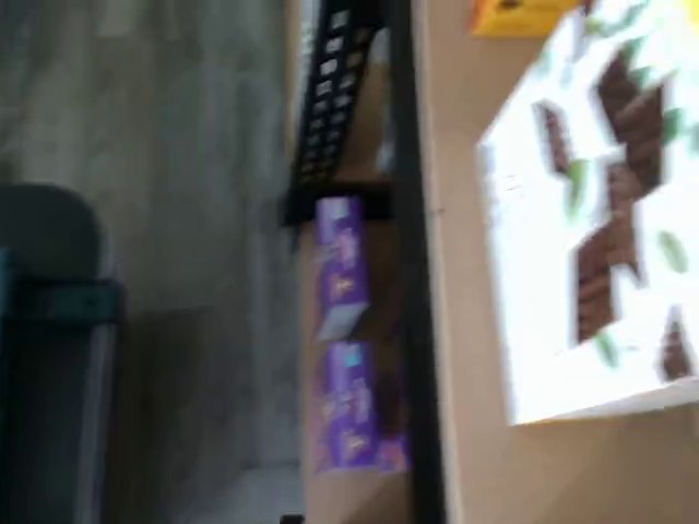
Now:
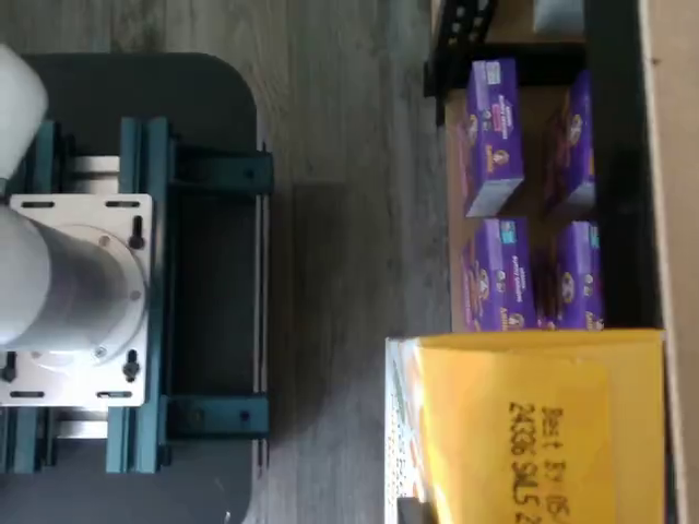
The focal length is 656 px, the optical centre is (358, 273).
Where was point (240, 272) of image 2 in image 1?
[78, 404]
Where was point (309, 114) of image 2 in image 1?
[166, 241]
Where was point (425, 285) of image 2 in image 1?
[281, 409]
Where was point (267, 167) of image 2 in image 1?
[110, 296]
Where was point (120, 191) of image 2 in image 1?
out of view
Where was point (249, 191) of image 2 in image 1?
[89, 321]
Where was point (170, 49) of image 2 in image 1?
[27, 179]
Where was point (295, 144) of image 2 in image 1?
[150, 271]
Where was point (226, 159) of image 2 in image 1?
[68, 289]
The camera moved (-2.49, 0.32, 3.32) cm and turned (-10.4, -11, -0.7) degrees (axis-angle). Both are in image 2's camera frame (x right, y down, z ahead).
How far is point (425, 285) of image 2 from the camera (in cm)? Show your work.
Same point in image 1: (281, 409)
Lens distortion: small
With the camera's turn undone = (281, 409) rotated by (10.4, 11, 0.7) degrees = (407, 287)
Shift in x = 407 - 425 = -18 px
Pixels from centre = 407 - 358 = 49 px
Depth = (focal length * move right - pixels from centre * move ahead) / shift = (656 * (-2.49) - 49 * 3.32) / (-18) = (-1633.44 - 162.68) / (-18) = -1796.12 / (-18) = 99.8 cm
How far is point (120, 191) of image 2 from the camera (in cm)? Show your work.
Same point in image 1: out of view, so can't triangulate
Depth by eye ≈ 60.9 cm
